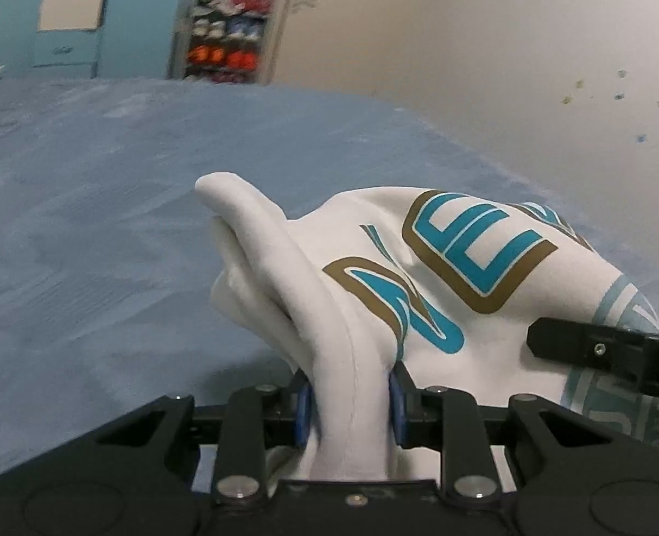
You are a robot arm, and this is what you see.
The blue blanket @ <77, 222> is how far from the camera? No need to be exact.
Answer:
41 centimeters
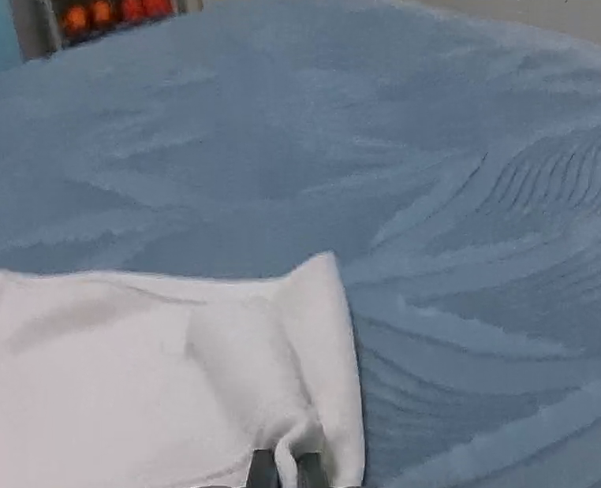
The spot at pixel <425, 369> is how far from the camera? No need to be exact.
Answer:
21 centimeters
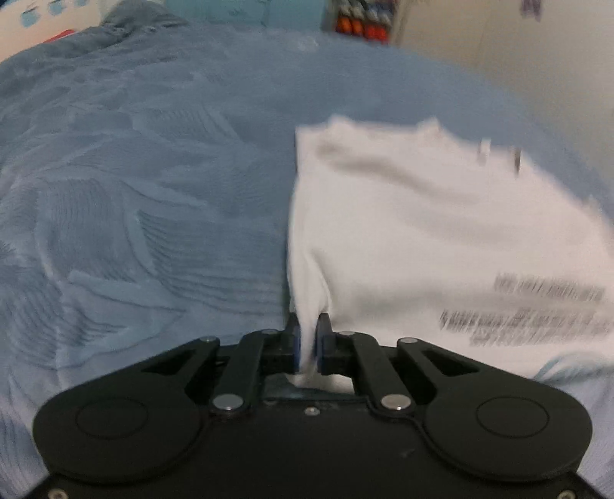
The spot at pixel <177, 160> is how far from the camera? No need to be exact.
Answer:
24 centimeters
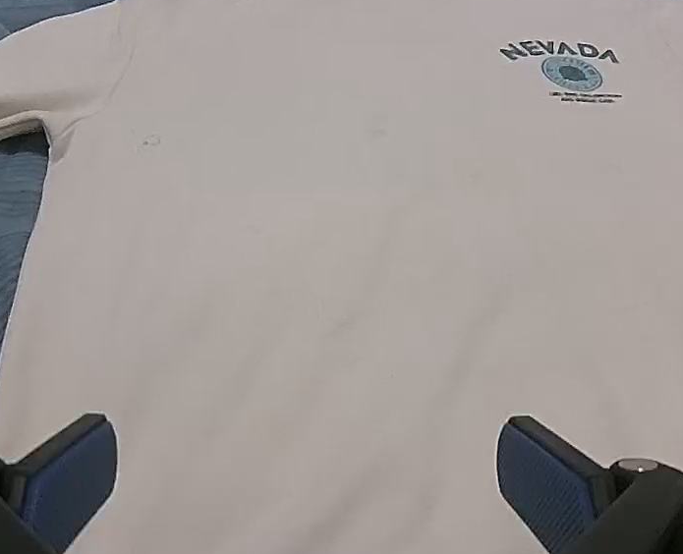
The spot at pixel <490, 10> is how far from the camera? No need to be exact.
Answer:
57 centimeters
